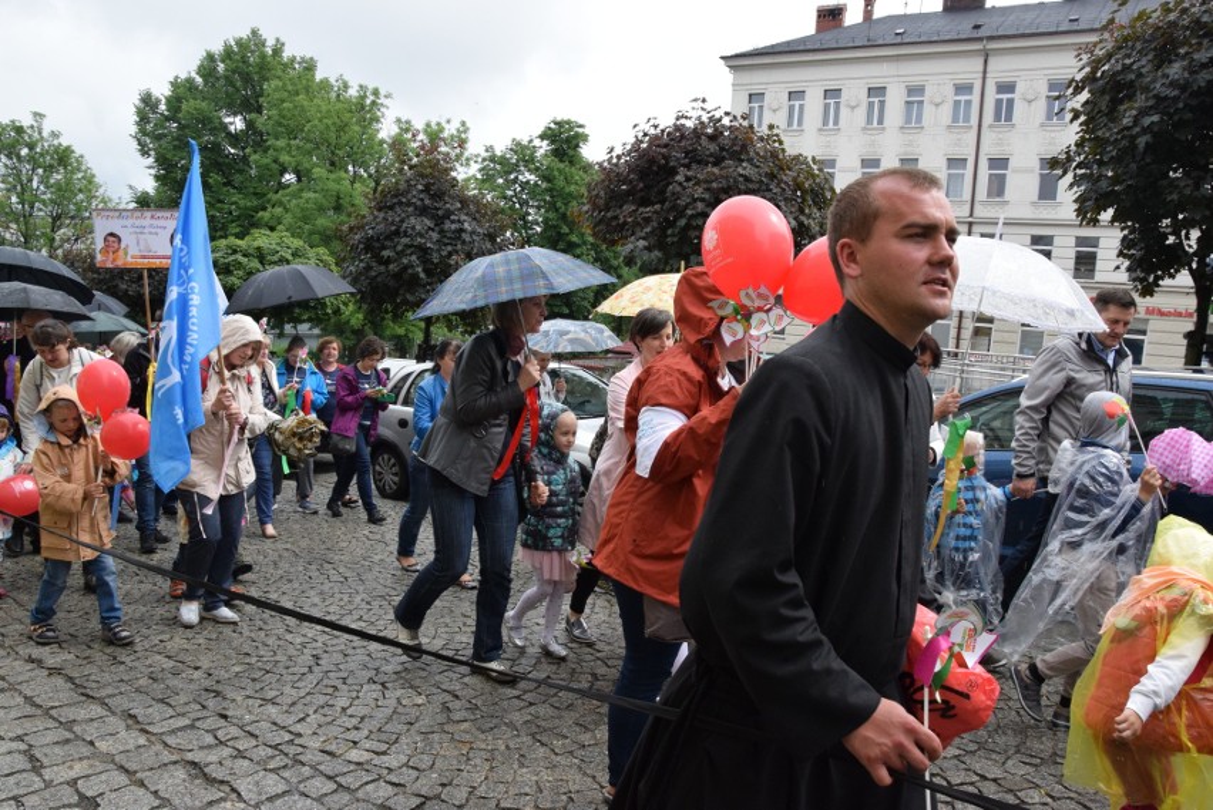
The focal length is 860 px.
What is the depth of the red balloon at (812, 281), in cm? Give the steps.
Edge pixels: (817, 239), (817, 325)
True size ~ 32.2 cm
Size in the image = 325 - 239 = 86 px
Distance from the camera = focal length * true size / size in the image = 860 * 32.2 / 86 = 322.0 cm
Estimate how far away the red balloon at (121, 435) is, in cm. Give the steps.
Edge pixels: (125, 410), (125, 460)
True size ~ 28.9 cm
Size in the image = 460 - 410 = 50 px
Distance from the camera = focal length * true size / size in the image = 860 * 28.9 / 50 = 497.1 cm
